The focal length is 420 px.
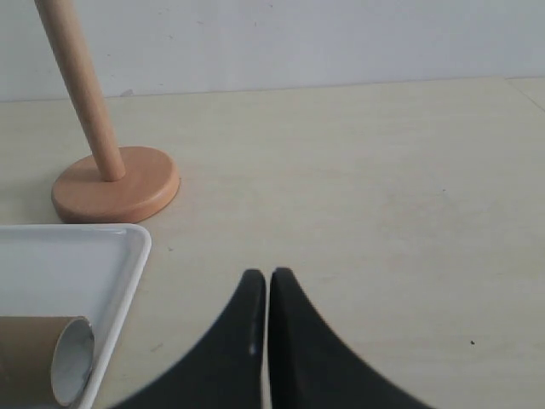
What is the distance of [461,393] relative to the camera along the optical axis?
26.2 cm

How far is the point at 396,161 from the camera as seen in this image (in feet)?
1.57

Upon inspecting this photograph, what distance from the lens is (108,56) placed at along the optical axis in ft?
2.07

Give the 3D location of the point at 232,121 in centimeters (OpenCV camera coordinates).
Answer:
(-5.5, -9.1, 58.4)

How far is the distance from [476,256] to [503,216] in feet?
0.21

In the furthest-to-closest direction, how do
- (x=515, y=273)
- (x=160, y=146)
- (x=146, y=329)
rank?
(x=160, y=146) > (x=515, y=273) > (x=146, y=329)

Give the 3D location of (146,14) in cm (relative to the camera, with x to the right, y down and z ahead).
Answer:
(-17.5, -24.2, 59.4)

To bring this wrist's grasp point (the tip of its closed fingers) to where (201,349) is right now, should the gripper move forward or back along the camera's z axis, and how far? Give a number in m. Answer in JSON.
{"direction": "back", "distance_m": 0.044}

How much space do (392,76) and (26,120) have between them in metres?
0.55

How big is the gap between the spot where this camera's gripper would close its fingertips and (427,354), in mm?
211

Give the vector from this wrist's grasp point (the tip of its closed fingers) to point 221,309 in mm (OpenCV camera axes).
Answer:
(-37, 62, 203)

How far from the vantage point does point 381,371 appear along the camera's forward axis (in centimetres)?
27.7

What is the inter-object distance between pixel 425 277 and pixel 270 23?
1.386 ft

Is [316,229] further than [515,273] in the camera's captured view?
Yes

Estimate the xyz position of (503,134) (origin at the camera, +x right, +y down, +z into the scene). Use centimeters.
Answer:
(28.2, -6.4, 51.5)

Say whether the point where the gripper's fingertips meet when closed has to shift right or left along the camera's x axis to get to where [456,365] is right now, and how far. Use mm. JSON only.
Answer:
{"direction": "right", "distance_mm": 121}

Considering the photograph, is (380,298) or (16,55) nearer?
(380,298)

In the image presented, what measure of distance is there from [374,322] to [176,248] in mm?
182

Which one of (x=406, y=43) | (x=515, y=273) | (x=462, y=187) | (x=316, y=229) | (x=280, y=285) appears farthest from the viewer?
(x=406, y=43)

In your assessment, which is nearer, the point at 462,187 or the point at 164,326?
the point at 164,326

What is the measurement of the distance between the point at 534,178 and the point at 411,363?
0.27m

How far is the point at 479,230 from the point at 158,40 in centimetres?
49.3

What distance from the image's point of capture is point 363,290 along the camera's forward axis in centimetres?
33.1

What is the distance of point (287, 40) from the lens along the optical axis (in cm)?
61.6

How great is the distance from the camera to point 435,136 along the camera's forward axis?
1.698 ft

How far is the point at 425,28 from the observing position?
0.61m

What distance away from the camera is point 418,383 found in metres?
0.27
